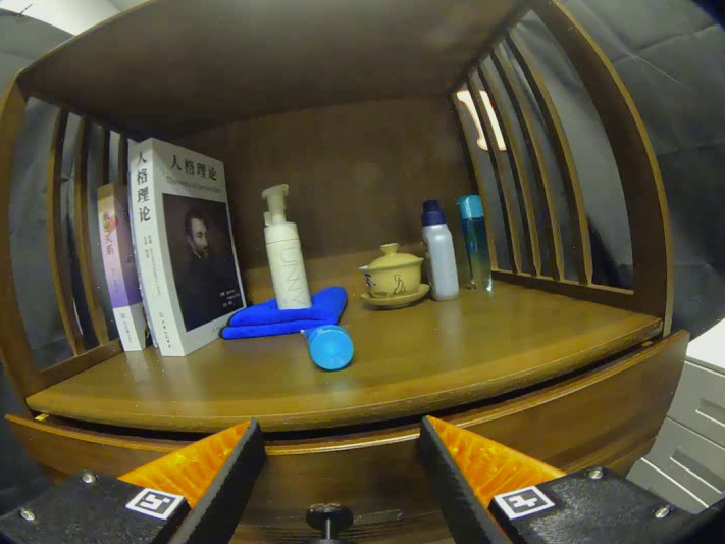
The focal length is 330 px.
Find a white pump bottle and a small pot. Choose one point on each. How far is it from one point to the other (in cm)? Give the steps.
White pump bottle: pixel (278, 230), depth ~ 39.0 cm
Small pot: pixel (393, 273), depth ~ 37.0 cm
Offset in the image plane ~ 14.5 cm
Depth offset = 39.0 - 37.0 = 2.0 cm
Total distance = sqrt(offset in the image plane**2 + depth offset**2) = sqrt(14.5**2 + 2.0**2) = 14.6 cm
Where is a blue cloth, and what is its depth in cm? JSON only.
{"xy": [256, 322], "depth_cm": 35.7}
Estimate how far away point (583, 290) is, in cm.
25.0
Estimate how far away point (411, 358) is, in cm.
21.6
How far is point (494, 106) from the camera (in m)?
0.326
